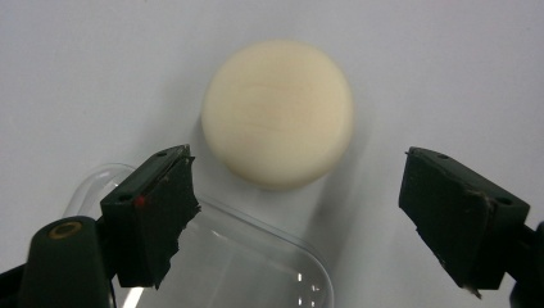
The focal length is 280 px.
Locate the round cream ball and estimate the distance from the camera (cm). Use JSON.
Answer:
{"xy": [279, 114], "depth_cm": 11.3}

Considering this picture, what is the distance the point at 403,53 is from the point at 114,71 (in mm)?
166

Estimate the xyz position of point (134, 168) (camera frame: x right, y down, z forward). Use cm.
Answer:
(-7.7, 0.8, 15.6)

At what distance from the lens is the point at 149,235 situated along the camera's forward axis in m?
0.07

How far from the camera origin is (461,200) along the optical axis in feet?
0.23

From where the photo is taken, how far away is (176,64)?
163 millimetres

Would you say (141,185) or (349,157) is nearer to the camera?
(141,185)

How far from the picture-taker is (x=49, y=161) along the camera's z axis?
0.16m

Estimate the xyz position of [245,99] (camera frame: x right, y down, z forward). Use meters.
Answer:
(-0.011, -0.023, 0.116)

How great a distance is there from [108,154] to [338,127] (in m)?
0.13

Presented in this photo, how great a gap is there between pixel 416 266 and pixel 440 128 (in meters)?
0.07

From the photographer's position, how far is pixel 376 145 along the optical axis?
0.473 feet

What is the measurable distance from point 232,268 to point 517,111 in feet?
0.54

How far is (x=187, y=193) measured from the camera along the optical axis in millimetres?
89

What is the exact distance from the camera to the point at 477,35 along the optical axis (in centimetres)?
14.7

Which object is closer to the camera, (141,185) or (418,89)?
(141,185)

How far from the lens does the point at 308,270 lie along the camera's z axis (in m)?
0.14

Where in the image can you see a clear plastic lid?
(236, 257)

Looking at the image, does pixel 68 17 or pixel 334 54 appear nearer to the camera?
pixel 334 54
